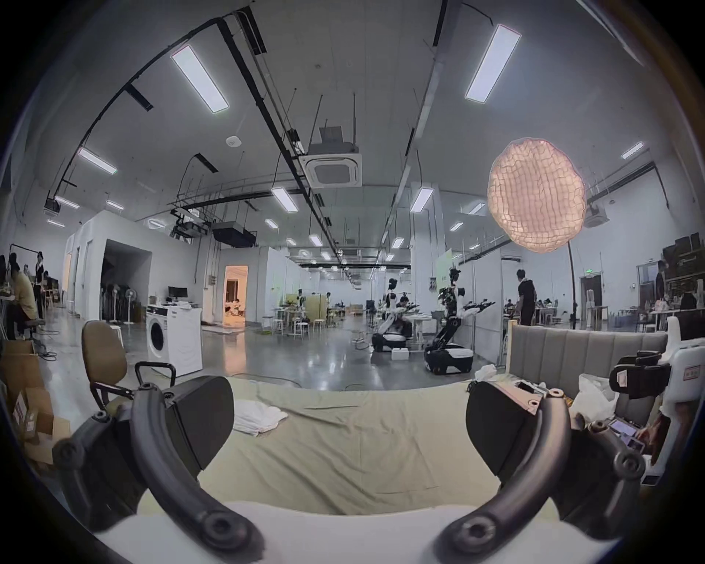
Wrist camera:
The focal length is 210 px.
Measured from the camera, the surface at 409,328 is 4.558 meters away.
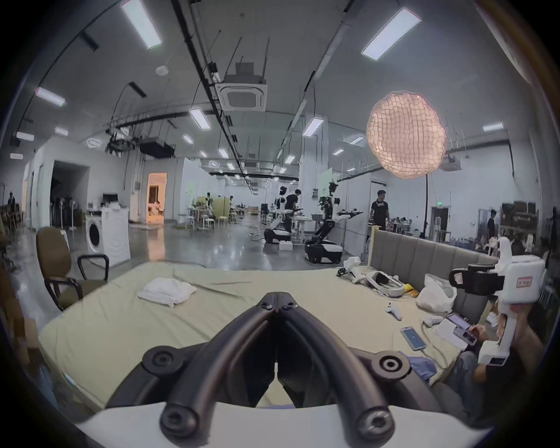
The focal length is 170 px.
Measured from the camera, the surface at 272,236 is 4.329 meters away.
